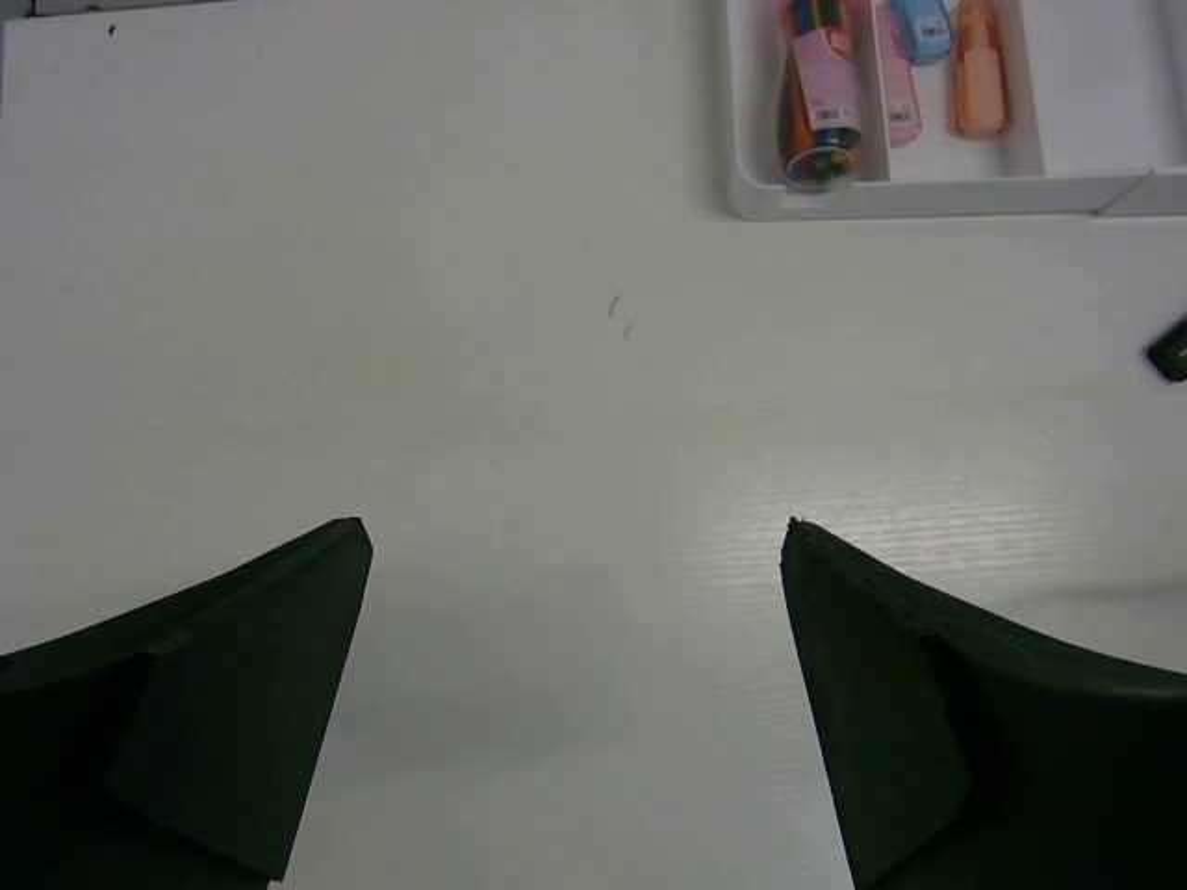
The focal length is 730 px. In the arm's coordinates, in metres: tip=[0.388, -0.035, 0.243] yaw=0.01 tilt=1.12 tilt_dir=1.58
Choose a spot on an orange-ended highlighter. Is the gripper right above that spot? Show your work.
Orange-ended highlighter: pixel (978, 73)
Where the gripper would land: (594, 593)
Error right in the picture ≈ 0.219 m
Error up in the picture ≈ 0.280 m
Picture right, in the arm's axes = (cos(yaw), sin(yaw)) = (cos(0.01), sin(0.01)) = (1.000, 0.010)
Picture up, in the arm's axes = (-sin(yaw), cos(yaw)) = (-0.010, 1.000)
Move = error right · picture right + error up · picture up = 0.219 · (1.000, 0.010) + 0.280 · (-0.010, 1.000) = (0.216, 0.282) m
Target = tip + move = (0.388, -0.035) + (0.216, 0.282) = (0.604, 0.247) m
Distance to move = √(0.216² + 0.282²) = 0.355 m
Lined up (within 0.02 m)? 0.355 ≥ 0.02, so no
